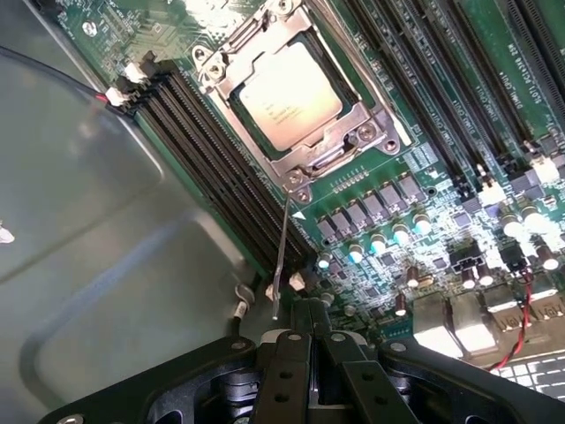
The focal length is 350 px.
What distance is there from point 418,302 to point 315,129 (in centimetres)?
12.2

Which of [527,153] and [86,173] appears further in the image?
[86,173]

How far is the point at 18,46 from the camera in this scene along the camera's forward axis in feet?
0.589

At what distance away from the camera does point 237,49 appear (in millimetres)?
172

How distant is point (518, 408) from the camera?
73 millimetres

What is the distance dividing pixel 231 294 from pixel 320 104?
0.423 feet

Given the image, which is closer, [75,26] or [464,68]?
[464,68]

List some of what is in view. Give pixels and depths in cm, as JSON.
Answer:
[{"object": "thin metal lever", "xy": [281, 257], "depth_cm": 21.5}, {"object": "cpu", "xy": [289, 94], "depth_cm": 17.3}, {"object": "motherboard", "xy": [425, 176], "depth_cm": 17.7}]

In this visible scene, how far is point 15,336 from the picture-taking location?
0.126 meters

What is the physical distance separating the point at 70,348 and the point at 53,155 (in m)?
0.092

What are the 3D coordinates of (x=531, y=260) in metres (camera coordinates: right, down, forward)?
(0.130, 0.023, 0.178)

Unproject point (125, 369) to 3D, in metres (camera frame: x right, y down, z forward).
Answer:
(-0.069, 0.068, 0.153)

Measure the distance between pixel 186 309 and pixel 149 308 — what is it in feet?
0.076

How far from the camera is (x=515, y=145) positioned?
154 mm

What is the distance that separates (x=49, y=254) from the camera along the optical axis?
0.147m

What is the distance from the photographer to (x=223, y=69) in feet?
0.587

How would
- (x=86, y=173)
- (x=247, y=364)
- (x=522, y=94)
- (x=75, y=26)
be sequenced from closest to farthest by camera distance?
(x=247, y=364), (x=522, y=94), (x=86, y=173), (x=75, y=26)

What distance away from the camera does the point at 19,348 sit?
0.126 meters
